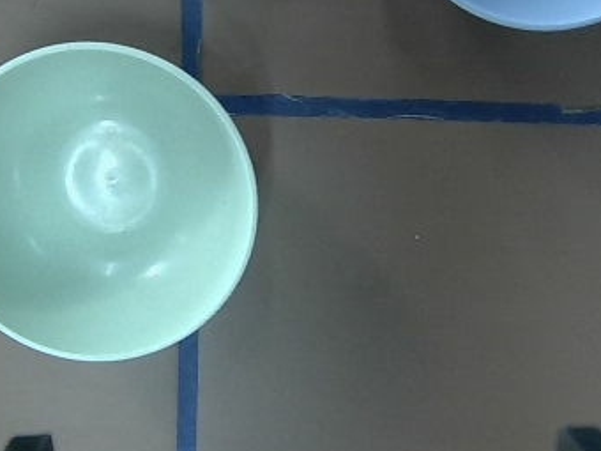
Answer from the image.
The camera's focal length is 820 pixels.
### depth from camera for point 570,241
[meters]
It's about 0.42 meters away.

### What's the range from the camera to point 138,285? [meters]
0.38 meters, roughly.

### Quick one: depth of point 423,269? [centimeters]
I'd say 42 centimeters.

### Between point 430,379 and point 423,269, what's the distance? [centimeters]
6 centimeters

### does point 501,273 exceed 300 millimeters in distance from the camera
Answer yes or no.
yes

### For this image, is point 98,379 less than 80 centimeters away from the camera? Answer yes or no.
yes

